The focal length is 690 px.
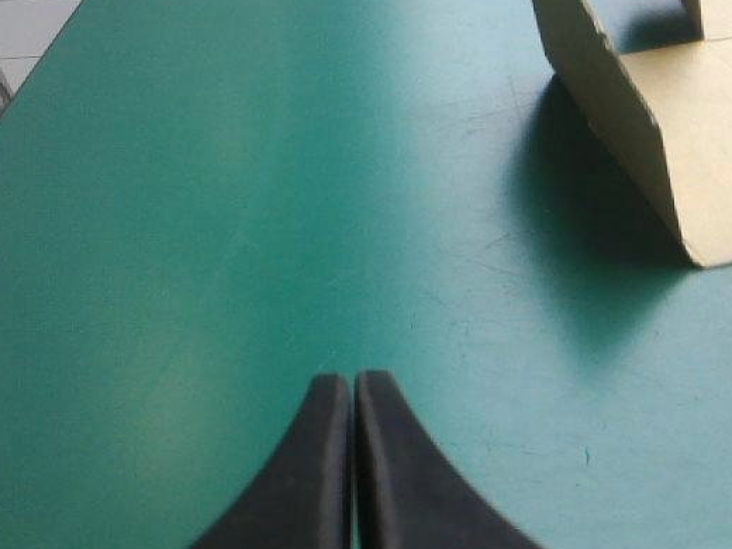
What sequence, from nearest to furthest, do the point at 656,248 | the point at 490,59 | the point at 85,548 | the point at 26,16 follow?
1. the point at 85,548
2. the point at 656,248
3. the point at 490,59
4. the point at 26,16

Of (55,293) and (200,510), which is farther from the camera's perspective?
(55,293)

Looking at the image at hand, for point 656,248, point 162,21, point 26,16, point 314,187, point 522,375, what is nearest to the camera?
point 522,375

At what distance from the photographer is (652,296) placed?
0.331m

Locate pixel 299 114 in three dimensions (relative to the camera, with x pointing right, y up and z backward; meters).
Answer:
(-0.044, 0.105, -0.451)

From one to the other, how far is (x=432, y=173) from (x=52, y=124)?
262mm

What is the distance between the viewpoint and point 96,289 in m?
0.360

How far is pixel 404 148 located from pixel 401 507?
35.6 cm

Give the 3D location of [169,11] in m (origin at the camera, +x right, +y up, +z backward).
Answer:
(-0.162, 0.218, -0.565)

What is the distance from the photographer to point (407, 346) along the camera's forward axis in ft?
1.057

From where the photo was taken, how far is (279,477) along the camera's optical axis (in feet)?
0.277

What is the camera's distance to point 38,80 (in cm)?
50.5

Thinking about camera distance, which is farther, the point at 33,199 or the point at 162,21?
the point at 162,21

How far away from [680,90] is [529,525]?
0.300m

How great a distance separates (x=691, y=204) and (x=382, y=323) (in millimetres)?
176

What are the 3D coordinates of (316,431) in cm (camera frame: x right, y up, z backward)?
(-0.7, -2.1, -9.5)

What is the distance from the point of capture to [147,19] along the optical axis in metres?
0.558

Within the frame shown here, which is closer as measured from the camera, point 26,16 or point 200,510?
point 200,510

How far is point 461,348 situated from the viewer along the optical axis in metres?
0.319

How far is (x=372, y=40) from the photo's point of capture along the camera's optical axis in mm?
509

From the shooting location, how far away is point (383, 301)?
1.119 ft

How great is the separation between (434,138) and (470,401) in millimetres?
184

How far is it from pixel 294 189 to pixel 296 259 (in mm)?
57
